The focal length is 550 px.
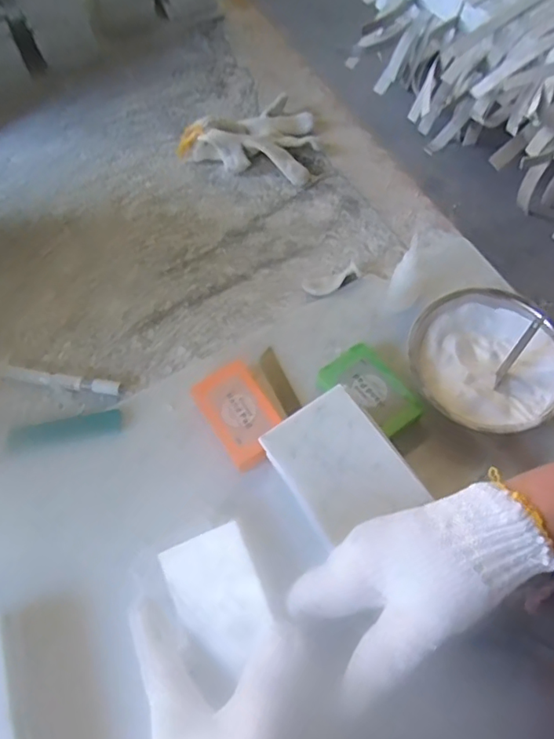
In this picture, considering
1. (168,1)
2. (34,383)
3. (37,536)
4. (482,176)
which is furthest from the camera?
(482,176)

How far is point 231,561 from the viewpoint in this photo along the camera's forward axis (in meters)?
0.31

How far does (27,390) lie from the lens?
57.6 cm

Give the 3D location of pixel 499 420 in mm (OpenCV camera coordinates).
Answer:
(201, 46, 501)

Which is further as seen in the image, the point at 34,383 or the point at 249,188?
the point at 249,188

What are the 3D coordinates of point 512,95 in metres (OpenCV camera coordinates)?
(0.691, -0.803, 1.623)

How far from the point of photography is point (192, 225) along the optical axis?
2.227ft

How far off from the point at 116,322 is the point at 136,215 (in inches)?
5.92

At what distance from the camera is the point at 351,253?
64.5 centimetres

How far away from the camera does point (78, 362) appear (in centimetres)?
61.1

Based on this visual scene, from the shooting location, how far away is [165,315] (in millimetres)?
626

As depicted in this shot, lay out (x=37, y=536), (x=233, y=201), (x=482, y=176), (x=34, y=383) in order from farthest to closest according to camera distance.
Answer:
(x=482, y=176)
(x=233, y=201)
(x=34, y=383)
(x=37, y=536)

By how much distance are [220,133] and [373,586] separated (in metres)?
0.57

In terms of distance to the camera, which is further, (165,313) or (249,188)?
(249,188)

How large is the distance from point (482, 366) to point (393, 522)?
292mm

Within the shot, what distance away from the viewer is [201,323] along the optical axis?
616 millimetres

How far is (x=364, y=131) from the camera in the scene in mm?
742

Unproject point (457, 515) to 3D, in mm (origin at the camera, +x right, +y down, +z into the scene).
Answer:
(91, 74, 281)

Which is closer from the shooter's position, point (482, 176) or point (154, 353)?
point (154, 353)

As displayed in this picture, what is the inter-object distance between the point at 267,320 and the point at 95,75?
0.49m

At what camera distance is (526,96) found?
1.56 metres

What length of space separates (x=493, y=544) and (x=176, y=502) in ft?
1.03

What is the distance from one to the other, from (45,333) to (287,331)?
0.28 metres
